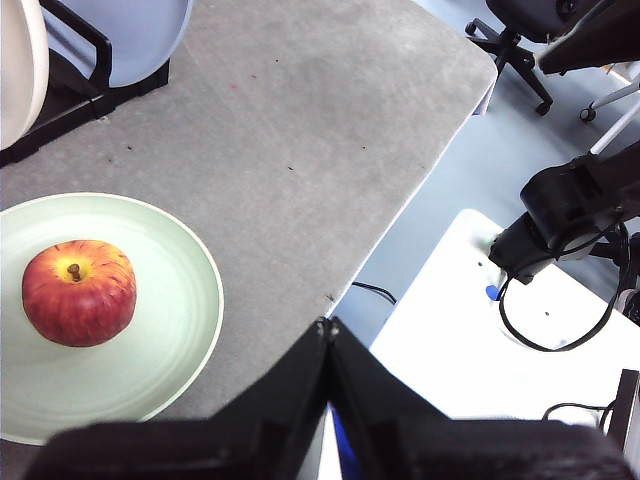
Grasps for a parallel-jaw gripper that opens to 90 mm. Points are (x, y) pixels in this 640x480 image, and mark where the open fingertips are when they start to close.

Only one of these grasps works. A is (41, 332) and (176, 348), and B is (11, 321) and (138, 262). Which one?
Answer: B

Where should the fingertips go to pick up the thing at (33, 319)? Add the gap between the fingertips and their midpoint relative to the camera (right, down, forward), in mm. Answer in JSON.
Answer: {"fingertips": [[7, 313], [149, 279]], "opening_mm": 90, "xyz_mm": [-172, 39, 322]}

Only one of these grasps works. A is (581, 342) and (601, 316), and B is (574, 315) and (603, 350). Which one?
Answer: B

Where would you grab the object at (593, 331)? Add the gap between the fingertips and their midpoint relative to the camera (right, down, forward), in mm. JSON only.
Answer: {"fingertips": [[581, 318], [601, 341]], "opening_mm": 31, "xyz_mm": [299, 101, 516]}

